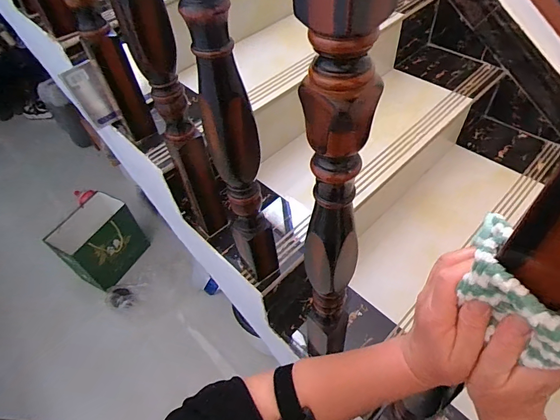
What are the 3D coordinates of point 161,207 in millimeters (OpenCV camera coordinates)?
(-376, -7, 1145)

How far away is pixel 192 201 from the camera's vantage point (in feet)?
2.47

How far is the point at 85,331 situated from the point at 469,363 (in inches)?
56.22

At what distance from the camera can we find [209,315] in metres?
1.59

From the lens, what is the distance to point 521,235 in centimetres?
22.7

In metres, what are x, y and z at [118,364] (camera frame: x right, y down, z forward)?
(-0.632, 0.603, 1.409)

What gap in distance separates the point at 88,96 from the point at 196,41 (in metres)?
0.51

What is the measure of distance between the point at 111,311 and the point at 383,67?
1291 millimetres

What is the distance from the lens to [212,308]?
1589mm

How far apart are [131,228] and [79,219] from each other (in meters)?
0.19

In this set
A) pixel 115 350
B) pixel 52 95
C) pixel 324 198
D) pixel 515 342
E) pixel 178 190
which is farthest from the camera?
pixel 52 95

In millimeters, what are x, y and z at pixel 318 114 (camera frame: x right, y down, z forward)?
(31, -78, 294)

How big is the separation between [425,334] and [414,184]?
0.77 metres

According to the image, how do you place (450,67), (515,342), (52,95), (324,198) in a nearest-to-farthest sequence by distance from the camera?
(515,342) < (324,198) < (450,67) < (52,95)

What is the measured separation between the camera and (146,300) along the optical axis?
1.46 m

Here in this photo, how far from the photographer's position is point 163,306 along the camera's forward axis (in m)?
1.45

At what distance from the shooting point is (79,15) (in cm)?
58.9

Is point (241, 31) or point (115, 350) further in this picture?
point (115, 350)

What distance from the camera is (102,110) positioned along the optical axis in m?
0.80

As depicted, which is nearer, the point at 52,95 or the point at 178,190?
the point at 178,190

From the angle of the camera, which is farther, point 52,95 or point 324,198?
point 52,95

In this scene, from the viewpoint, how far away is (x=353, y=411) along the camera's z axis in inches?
13.12

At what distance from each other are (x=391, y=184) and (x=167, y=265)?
41.66 inches
